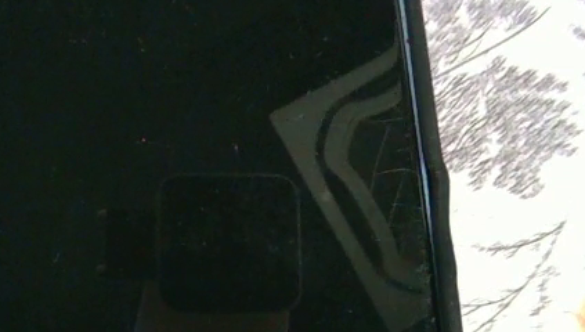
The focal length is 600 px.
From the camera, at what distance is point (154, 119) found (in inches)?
3.61

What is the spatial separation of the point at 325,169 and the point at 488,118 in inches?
6.43

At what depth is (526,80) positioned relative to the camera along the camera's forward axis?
0.248 meters

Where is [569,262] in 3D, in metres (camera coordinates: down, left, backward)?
(0.034, -0.097, -0.224)

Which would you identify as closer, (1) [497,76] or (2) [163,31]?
(2) [163,31]

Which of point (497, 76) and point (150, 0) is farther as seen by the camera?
point (497, 76)

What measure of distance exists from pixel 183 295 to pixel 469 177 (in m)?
0.164

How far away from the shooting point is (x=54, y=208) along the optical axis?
88 millimetres

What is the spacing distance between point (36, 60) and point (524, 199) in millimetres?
190

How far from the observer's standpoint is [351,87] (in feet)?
0.313

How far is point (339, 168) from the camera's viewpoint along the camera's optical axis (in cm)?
9.4

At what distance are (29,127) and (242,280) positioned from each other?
1.59 inches

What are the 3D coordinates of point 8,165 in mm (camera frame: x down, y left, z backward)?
(0, 44, -88)

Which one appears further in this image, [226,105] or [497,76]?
[497,76]

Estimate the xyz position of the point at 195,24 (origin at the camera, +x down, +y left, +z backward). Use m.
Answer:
(-0.022, 0.015, -0.094)

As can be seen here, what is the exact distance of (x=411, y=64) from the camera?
9.7cm

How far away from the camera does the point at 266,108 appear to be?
0.308 feet

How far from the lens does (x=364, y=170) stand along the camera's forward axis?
94 mm

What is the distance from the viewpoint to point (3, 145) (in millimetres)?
88
